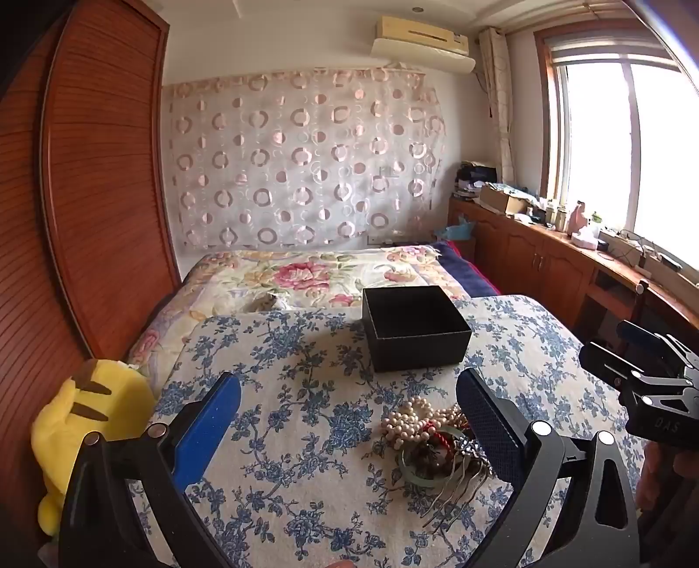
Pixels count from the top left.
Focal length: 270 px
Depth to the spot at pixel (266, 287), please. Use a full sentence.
In this image, the depth of the spot at pixel (266, 287) is roughly 115.2 centimeters.
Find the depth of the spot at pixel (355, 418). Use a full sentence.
The spot at pixel (355, 418) is at a depth of 27.4 centimeters.
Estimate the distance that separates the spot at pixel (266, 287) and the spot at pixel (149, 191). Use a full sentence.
The Euclidean distance from the spot at pixel (266, 287) to the spot at pixel (149, 191) measures 72.4 centimeters.
